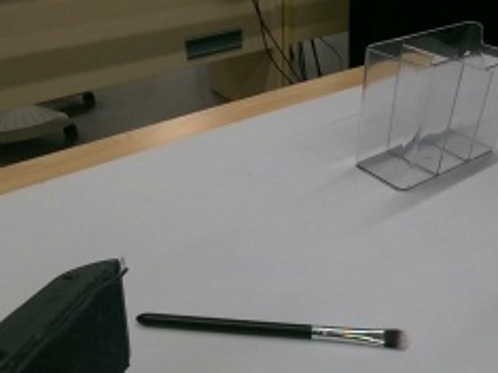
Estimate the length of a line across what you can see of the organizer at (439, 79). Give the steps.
True size ≈ 12.8 cm
Opposite edges: (431, 176), (446, 28)
Size in pixels = √((446 - 431)² + (176 - 28)²) = 149 px
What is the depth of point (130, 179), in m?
0.400
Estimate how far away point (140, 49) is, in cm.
141.7
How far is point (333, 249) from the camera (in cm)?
32.0
